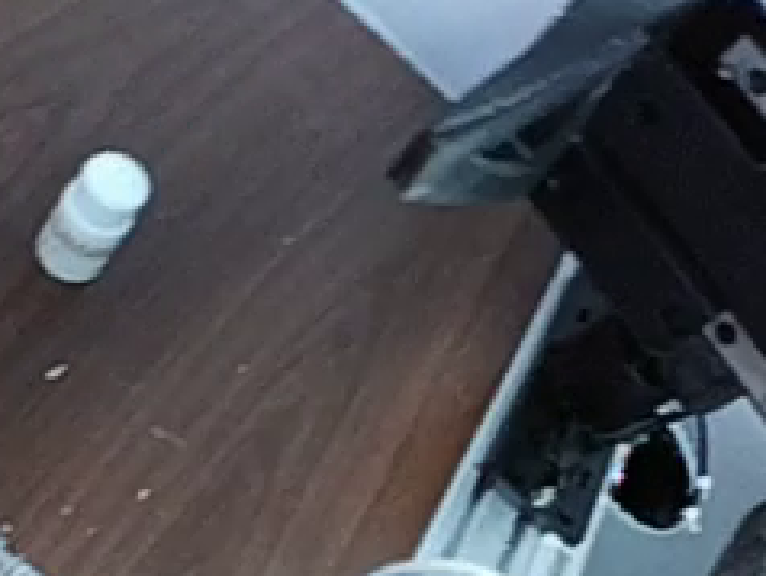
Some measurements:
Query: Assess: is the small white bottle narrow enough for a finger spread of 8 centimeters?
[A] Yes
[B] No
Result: A
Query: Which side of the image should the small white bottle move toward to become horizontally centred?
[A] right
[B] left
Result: A
